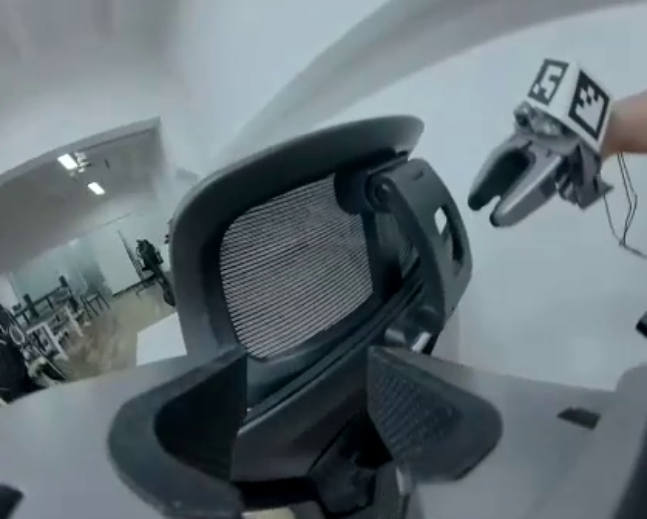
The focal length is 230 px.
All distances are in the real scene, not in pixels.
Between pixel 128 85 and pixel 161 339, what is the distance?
2.27m

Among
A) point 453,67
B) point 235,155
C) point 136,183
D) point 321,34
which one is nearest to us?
point 453,67

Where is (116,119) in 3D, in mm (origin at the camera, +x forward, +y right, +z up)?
(1403, -1826, 1214)

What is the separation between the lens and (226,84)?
1.36 m

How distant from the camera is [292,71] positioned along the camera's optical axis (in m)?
0.93

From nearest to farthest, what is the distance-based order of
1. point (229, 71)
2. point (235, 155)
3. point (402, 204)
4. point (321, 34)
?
point (402, 204), point (321, 34), point (229, 71), point (235, 155)

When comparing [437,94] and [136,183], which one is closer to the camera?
[437,94]

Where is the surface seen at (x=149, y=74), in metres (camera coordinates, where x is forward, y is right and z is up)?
(1.509, -1.685, 1.777)

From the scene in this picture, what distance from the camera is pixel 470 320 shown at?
2.939 feet

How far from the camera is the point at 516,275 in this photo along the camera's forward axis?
28.04 inches

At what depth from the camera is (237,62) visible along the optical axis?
1.18 m

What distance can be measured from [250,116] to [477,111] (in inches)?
50.26

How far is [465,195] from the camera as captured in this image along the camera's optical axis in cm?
74.6

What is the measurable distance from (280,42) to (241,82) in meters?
0.47

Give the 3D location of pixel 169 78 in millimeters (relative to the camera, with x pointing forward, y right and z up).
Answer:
(1671, -1556, 1829)

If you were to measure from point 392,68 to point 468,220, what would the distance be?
24.66 inches

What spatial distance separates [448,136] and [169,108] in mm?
2421

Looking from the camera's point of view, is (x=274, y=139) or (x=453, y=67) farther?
(x=274, y=139)

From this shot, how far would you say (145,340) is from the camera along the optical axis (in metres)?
0.99

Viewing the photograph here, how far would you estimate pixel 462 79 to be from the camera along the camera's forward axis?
56.9 centimetres

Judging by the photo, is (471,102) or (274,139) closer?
(471,102)

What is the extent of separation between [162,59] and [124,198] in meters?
2.40

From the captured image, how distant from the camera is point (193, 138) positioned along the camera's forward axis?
1963 mm
